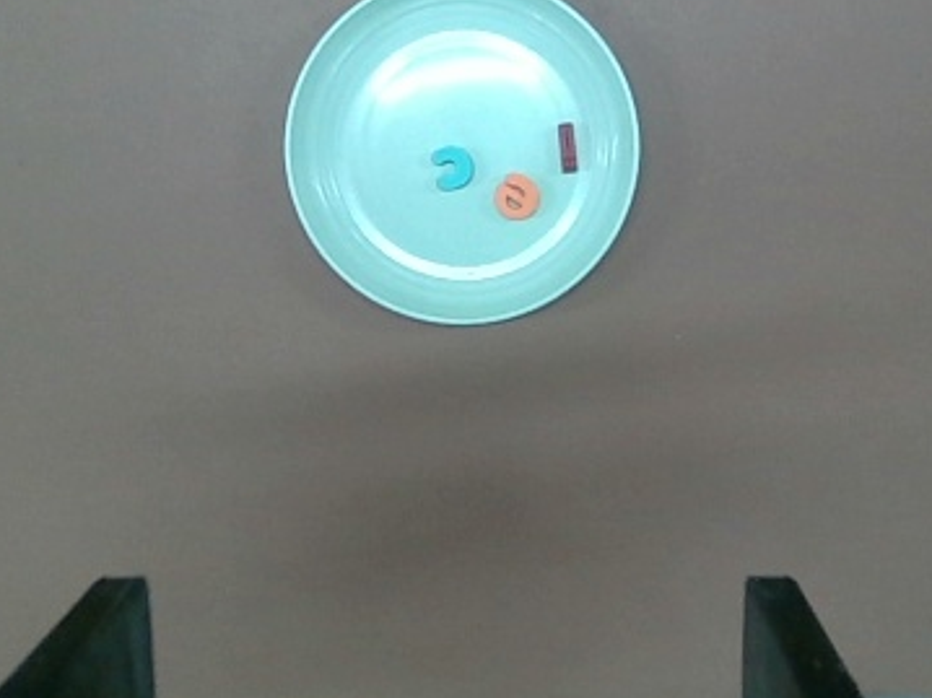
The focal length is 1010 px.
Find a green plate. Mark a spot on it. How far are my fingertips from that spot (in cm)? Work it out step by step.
Where the fingertips would meet: pixel (451, 599), depth ≈ 16.4 cm
Green plate: pixel (473, 63), depth ≈ 57.4 cm
Ahead = object depth - fingertip depth = 57.4 - 16.4 = 41.0 cm
Right of the fingertips ≈ -1.3 cm
Down from the fingertips ≈ -15.1 cm
Distance = √(ahead² + right² + down²) = √(41.0² + (-1.3)² + (-15.1)²) = 43.7 cm
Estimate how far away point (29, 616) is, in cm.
59.7
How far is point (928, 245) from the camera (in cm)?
59.6
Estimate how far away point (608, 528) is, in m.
0.602
